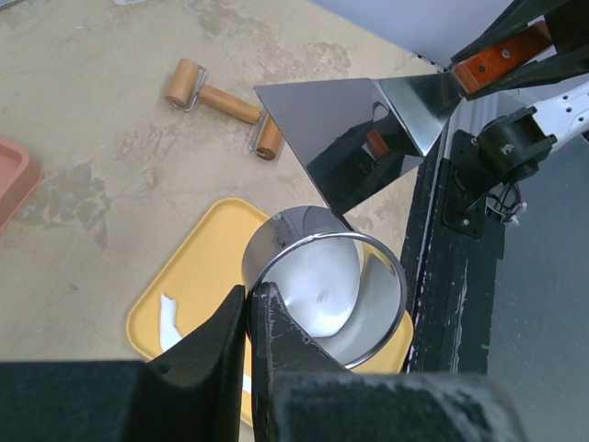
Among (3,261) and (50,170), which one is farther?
(50,170)

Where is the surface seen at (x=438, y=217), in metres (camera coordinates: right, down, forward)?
(0.221, -0.005, 0.616)

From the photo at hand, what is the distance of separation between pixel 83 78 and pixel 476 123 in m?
0.648

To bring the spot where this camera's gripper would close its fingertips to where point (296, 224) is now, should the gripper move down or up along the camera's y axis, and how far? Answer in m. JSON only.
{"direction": "up", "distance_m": 0.024}

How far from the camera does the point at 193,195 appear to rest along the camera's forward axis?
20.09 inches

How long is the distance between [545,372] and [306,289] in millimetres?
563

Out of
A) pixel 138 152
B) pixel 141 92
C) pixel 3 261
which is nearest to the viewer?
pixel 3 261

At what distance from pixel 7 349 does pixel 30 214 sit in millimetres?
150

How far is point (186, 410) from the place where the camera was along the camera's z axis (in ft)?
0.147

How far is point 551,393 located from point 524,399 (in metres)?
0.050

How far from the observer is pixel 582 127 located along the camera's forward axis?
0.513 meters

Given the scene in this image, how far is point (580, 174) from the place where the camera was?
759 mm

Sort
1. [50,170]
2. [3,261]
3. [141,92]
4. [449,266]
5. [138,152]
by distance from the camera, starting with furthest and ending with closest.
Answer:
[449,266], [141,92], [138,152], [50,170], [3,261]

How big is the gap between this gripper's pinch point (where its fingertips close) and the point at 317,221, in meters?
0.034

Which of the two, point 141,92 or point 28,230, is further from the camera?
point 141,92

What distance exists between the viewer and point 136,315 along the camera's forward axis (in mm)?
429

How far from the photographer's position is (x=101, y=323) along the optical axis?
41.7 cm

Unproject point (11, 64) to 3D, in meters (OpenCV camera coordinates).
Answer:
(-0.376, -0.207, 0.504)

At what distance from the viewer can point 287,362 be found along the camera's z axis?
80 millimetres

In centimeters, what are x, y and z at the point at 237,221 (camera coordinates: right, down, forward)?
(-7.4, 0.1, 51.2)

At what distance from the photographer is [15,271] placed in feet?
1.344

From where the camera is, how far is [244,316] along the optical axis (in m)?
0.119

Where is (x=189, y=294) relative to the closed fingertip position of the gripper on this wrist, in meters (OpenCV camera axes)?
(-0.109, 0.060, 0.309)

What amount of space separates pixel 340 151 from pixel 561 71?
197mm

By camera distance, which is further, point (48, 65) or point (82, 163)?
point (48, 65)

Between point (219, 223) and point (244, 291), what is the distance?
14.72 inches

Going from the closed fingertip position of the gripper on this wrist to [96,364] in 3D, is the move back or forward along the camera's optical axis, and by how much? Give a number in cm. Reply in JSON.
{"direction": "back", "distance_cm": 11.4}
